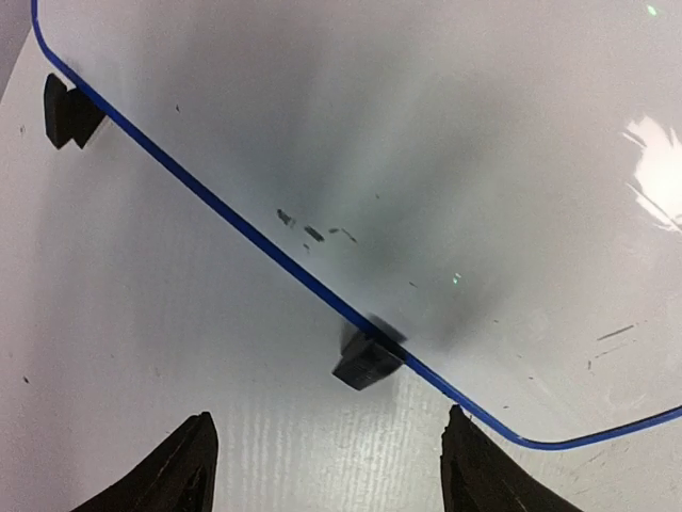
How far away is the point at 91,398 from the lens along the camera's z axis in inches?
5.57

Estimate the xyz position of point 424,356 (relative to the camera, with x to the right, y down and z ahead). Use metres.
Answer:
(0.041, 0.047, 0.153)

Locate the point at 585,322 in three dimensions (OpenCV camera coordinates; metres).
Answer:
(0.135, 0.039, 0.158)

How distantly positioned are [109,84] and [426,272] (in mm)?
184

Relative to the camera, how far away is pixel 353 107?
0.518 feet

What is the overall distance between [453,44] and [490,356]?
0.159m

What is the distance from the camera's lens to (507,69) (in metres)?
0.165

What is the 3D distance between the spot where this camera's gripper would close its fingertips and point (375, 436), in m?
0.067

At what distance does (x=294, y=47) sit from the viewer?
6.23 inches

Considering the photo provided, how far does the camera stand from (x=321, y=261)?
15.3cm

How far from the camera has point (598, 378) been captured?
15.7cm

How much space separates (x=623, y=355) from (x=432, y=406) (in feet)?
0.414

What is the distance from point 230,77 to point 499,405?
20.4cm

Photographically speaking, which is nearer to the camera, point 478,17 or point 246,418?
point 246,418

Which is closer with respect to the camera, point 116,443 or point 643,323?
point 116,443

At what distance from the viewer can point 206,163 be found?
152mm

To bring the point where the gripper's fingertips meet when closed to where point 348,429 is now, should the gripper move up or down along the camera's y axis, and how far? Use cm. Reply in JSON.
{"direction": "down", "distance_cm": 2.8}

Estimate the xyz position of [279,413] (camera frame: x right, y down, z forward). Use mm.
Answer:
(-23, 72, 147)

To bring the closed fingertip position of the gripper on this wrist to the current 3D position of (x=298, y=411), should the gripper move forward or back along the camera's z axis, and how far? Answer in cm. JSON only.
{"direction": "forward", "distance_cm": 5.4}

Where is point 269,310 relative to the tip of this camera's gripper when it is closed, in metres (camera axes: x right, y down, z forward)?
(-0.027, -0.026, 0.056)

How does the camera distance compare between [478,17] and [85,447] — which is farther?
[478,17]

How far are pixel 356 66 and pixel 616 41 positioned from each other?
204 millimetres

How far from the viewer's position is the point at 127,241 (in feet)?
0.485

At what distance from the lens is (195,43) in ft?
0.511

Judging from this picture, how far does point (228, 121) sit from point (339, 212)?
6.6 cm
